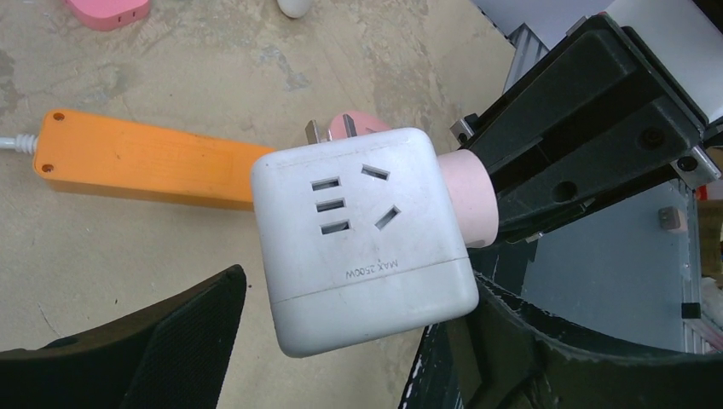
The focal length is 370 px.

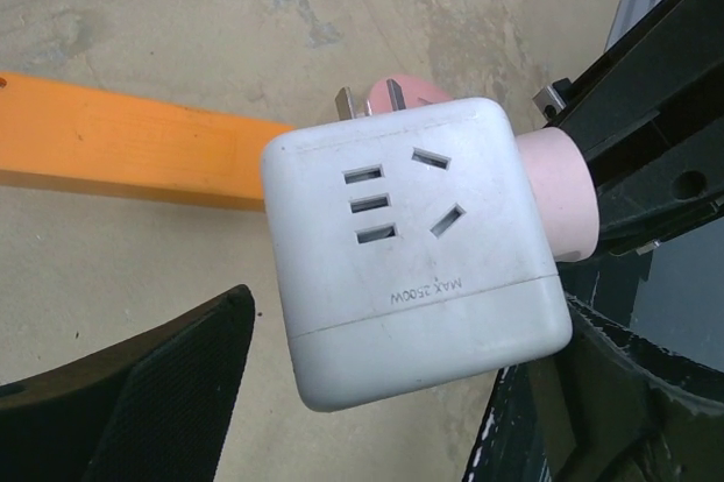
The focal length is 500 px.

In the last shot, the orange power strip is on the left.
